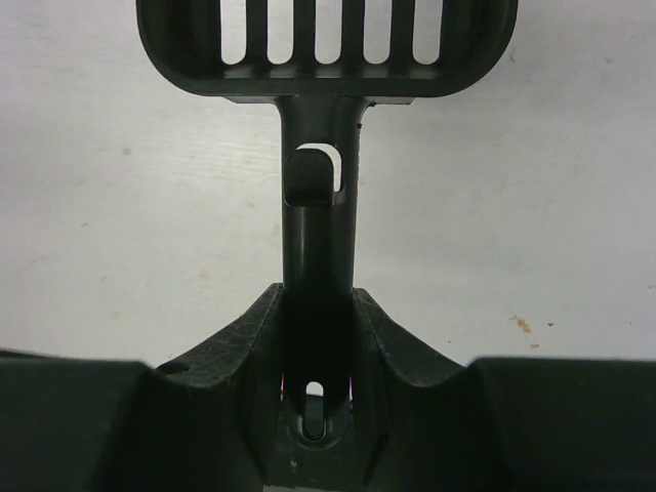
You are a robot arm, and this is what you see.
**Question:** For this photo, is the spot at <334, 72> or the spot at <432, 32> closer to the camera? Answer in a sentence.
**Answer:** The spot at <334, 72> is nearer the lens.

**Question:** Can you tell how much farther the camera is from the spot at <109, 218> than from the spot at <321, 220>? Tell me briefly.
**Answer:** Something like 7.6 inches.

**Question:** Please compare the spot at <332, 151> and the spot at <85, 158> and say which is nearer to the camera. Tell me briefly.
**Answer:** The spot at <332, 151>, by the look of it.

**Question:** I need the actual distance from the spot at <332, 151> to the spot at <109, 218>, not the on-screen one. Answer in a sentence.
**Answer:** The distance is about 10.1 inches.

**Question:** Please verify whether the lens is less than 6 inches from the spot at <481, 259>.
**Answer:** no

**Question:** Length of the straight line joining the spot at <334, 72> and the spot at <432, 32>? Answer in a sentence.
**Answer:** They're about 5.8 inches apart.

